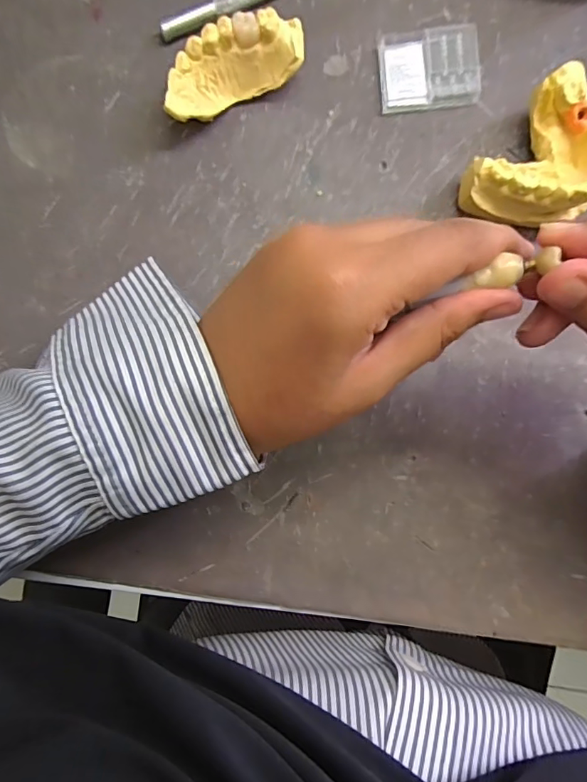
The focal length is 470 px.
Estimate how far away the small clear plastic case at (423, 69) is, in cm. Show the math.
Edges: (378, 68), (480, 68)
True size ≈ 4.9 cm
Size in pixels = 480 - 378 = 102 px
Distance = focal length · true size / size in pixels = 470 · 4.9 / 102 = 22.6 cm
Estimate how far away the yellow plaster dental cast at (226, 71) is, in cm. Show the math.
Edges: (164, 99), (304, 33)
True size ≈ 7.4 cm
Size in pixels = √((304 - 164)² + (99 - 33)²) = 155 px
Distance = focal length · true size / size in pixels = 470 · 7.4 / 155 = 22.4 cm
